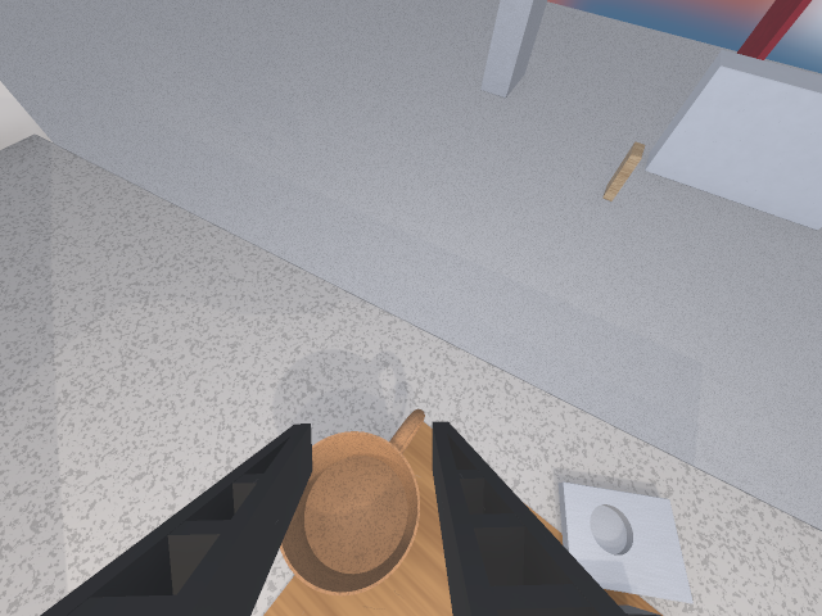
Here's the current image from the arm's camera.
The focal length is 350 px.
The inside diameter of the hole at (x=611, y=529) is 3.4 cm.
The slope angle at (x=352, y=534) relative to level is 0 degrees.
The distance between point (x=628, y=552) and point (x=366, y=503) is 20.6 cm.
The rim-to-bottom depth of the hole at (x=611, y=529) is 0.9 cm.
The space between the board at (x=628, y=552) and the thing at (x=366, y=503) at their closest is 12.4 cm.
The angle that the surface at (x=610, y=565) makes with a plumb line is 90 degrees.
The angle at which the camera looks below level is 57 degrees.
